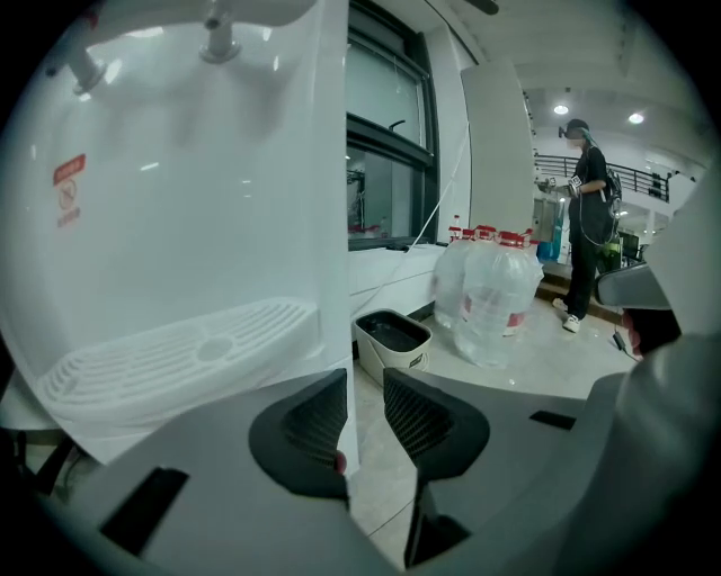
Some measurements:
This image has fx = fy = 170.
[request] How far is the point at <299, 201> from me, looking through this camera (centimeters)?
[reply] 9.6 cm.
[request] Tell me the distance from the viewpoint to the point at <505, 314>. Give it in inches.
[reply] 18.7 in.
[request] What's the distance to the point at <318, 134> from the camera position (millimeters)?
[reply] 83 mm.
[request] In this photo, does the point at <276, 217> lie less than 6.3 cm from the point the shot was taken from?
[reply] No.
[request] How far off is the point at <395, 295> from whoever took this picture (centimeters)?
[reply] 70.0 cm.
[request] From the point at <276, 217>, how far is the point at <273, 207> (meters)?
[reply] 0.007 m.
